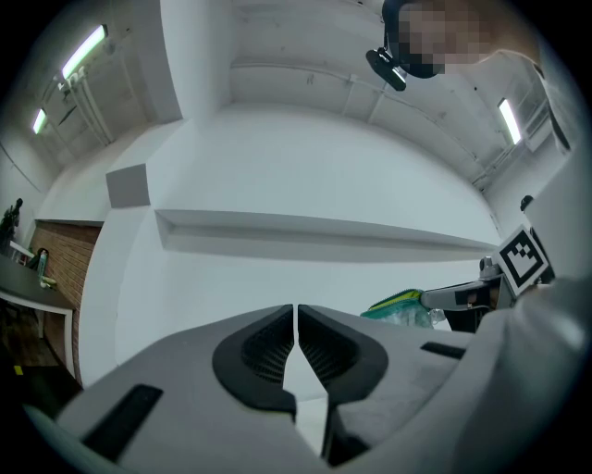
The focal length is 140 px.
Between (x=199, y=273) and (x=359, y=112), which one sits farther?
(x=359, y=112)

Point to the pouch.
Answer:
(405, 306)

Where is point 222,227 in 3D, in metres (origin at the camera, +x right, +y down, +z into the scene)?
(-0.384, -0.053, 0.678)

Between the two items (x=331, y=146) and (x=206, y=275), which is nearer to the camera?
(x=206, y=275)

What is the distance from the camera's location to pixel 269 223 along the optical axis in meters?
0.650

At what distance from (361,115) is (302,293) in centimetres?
209.9

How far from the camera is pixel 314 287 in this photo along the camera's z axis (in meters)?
0.628

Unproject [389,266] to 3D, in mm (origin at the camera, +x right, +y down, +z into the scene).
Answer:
(549, 169, 728)

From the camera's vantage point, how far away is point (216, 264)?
23.97 inches

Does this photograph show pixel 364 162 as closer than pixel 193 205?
No

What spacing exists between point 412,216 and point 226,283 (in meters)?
1.093

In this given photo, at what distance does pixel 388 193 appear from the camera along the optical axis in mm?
767

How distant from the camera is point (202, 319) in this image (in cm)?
49.4

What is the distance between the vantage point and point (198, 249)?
623 millimetres

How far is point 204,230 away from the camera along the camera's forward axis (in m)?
0.668

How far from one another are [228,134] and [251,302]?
1.120m

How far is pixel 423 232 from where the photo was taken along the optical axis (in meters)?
0.708

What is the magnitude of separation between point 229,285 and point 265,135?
99.6cm
